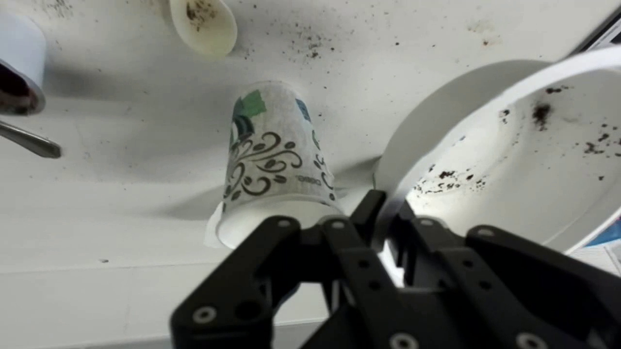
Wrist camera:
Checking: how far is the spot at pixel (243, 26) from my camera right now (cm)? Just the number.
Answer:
24
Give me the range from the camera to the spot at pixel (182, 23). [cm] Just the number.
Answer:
22
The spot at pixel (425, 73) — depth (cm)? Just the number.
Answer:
29
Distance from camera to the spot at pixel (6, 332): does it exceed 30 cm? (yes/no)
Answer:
yes
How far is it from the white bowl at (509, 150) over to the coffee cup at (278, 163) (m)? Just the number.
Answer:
0.14
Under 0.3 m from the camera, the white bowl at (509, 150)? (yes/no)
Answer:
yes
